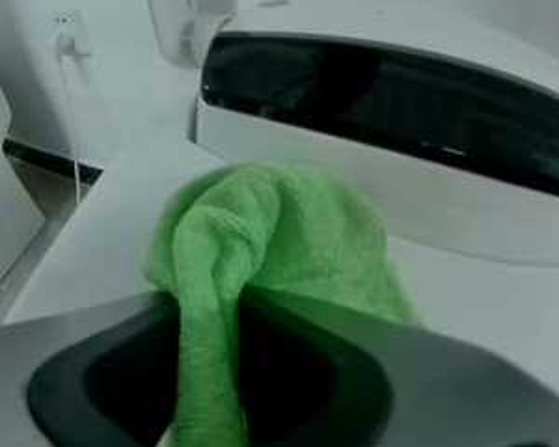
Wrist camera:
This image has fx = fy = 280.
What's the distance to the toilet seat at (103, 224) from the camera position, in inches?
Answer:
Roughly 4.6in.
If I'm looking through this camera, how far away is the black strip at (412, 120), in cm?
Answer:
Approximately 11.0cm.
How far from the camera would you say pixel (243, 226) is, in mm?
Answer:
Somewhere near 104mm.
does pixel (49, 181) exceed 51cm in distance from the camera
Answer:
Yep.
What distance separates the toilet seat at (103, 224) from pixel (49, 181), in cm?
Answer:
It's about 80.1cm.
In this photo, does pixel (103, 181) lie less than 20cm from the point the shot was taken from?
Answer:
Yep.
